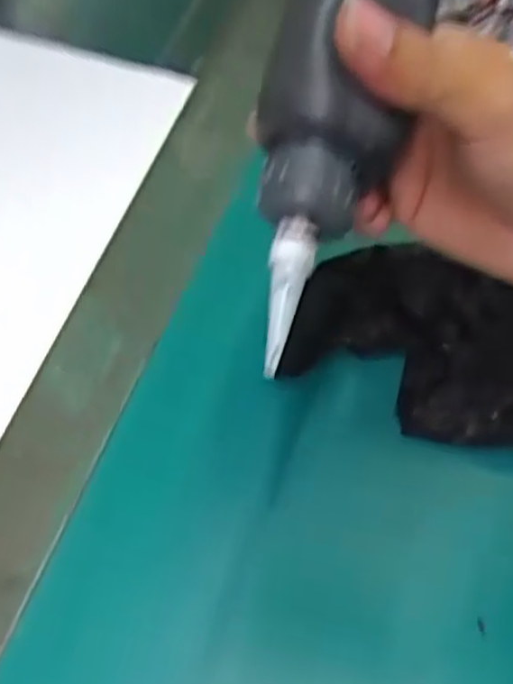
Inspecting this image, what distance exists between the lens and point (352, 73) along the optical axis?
0.22m

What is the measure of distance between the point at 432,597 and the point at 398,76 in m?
0.24

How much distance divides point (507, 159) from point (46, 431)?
246 millimetres

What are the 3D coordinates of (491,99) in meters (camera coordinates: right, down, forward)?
(0.074, -0.074, 0.228)

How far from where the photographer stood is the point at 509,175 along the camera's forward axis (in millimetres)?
239

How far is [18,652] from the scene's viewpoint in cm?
33.5

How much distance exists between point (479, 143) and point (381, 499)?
0.603 feet

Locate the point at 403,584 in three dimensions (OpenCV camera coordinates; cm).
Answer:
(7.5, 12.5, 34.4)

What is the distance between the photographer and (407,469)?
0.35 metres

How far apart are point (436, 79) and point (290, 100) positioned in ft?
0.15

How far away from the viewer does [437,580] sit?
341 mm

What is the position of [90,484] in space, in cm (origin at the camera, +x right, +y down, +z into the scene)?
(-8.1, 7.3, 36.4)

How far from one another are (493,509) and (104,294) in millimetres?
227

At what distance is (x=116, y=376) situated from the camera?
14.66 inches

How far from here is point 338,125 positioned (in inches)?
8.79

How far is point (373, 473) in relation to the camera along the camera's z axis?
1.145 feet

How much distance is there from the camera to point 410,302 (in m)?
0.34
